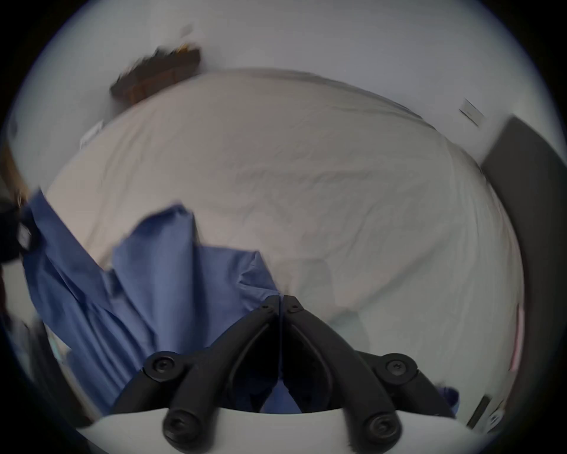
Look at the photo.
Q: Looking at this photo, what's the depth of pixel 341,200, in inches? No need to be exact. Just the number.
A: 8
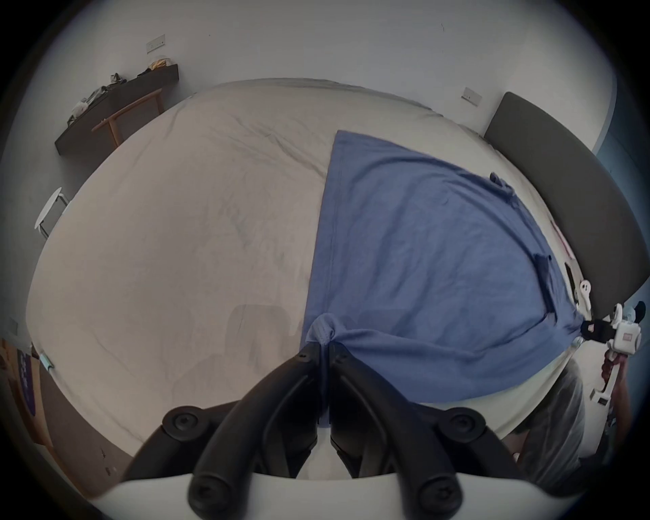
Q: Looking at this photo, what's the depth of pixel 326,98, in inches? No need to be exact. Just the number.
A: 22
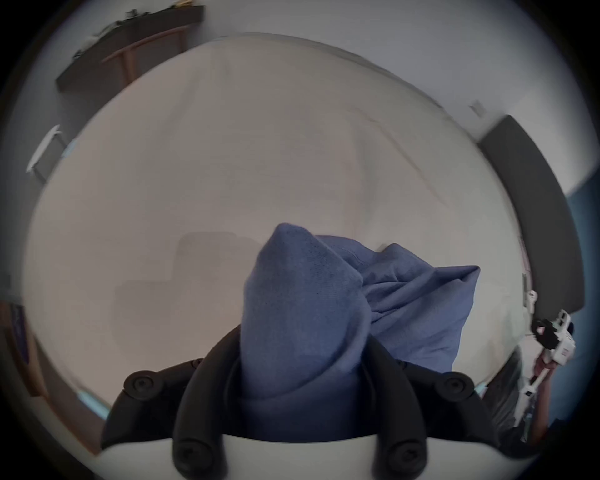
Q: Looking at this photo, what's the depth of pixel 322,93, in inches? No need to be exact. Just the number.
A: 10
